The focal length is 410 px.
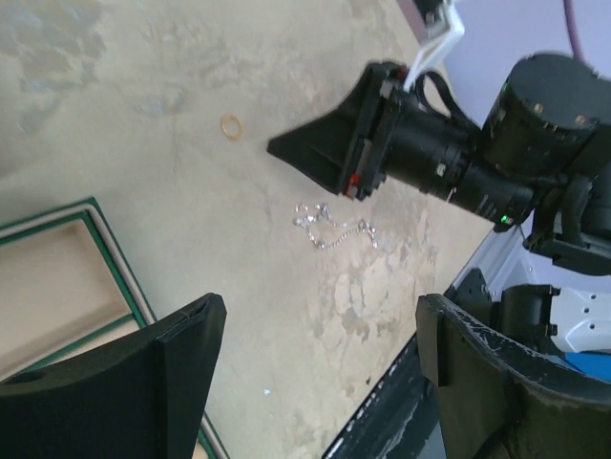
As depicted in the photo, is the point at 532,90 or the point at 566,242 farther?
the point at 566,242

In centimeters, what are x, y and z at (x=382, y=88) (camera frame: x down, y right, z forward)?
(-9.3, 5.1, 26.6)

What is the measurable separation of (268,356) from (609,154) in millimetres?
307

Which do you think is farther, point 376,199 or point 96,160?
point 376,199

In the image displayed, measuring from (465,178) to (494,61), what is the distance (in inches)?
19.01

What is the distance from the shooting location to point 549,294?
0.456 metres

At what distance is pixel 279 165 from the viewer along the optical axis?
0.412 metres

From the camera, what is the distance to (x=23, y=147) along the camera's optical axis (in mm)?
282

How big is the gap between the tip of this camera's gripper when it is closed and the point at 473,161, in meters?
0.169

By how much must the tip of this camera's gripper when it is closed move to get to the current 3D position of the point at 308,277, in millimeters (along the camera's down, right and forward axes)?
(23, -3, 272)

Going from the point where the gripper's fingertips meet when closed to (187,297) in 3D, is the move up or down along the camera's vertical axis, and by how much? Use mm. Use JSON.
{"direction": "down", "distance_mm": 28}

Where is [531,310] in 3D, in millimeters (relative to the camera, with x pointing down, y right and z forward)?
(95, 267, 458)

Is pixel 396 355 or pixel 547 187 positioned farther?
pixel 396 355

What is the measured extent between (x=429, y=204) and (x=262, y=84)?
293 mm

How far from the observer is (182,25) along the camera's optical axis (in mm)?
364

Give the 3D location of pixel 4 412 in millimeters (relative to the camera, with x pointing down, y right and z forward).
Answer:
(23, -38, 55)

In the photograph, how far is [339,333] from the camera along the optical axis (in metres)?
0.436

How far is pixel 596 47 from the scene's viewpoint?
53.6 cm

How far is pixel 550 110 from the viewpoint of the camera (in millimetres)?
199

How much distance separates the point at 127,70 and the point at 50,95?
5.9 cm

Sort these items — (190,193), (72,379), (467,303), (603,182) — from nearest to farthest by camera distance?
(72,379), (603,182), (190,193), (467,303)

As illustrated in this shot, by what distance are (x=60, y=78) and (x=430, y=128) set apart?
0.844 ft

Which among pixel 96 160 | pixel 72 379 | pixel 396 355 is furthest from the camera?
pixel 396 355

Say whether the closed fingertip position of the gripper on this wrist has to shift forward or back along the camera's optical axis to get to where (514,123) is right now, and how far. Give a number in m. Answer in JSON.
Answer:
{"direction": "forward", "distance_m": 0.063}

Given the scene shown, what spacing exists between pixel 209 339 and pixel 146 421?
0.041 meters

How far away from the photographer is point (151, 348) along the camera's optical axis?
9.5cm

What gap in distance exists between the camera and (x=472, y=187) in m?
0.268
